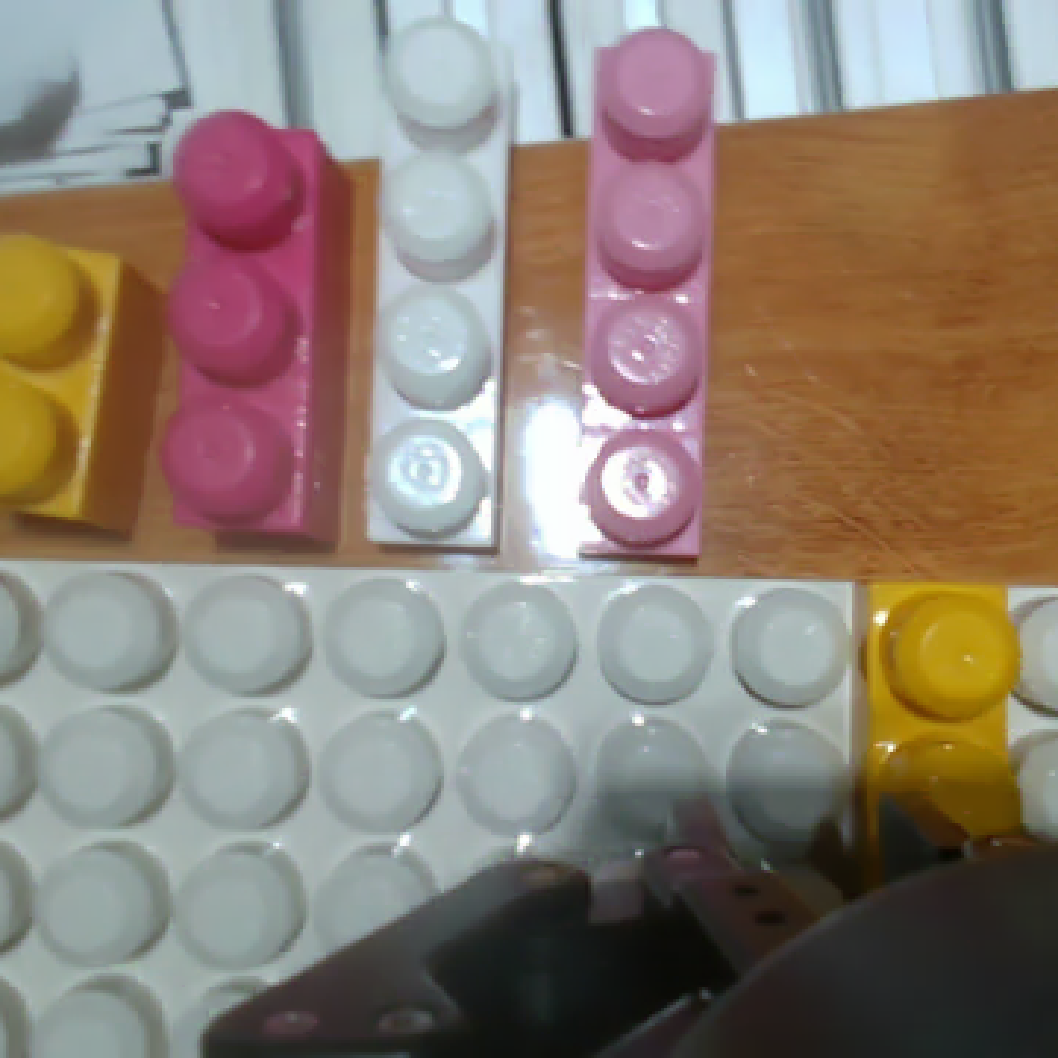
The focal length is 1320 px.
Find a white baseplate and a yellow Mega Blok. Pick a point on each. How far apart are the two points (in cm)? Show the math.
White baseplate: at (277, 695), depth ≈ 31.8 cm
Yellow Mega Blok: at (42, 424), depth ≈ 29.5 cm
Gap in the image plane ≈ 7.8 cm
Depth gap = 31.8 − 29.5 = 2.3 cm
Total distance = √(gap in the image plane² + depth gap²) = √(7.8² + 2.3²) = 8.1 cm
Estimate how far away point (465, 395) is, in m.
0.32
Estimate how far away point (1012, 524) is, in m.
0.34
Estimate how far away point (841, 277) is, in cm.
34.7
